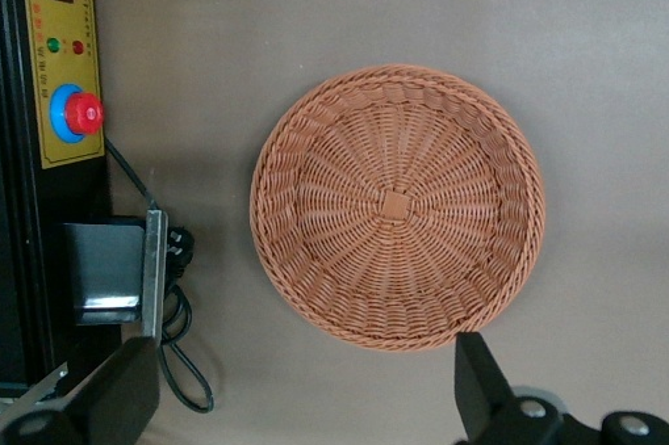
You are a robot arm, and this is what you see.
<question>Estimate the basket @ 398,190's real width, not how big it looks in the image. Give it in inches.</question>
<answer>11.4 in</answer>
